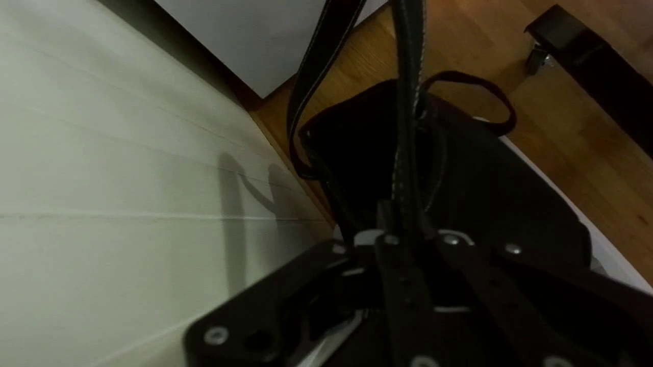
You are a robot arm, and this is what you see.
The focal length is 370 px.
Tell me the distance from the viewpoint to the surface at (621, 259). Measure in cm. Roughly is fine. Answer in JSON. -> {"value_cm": 69}
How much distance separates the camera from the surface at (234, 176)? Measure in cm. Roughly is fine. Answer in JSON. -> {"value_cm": 53}
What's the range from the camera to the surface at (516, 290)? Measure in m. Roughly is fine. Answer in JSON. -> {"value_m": 0.09}
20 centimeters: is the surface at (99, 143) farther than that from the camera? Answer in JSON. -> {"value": true}
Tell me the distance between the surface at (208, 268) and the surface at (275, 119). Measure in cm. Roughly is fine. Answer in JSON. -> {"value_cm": 73}
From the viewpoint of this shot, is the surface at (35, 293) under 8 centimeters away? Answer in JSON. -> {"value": false}
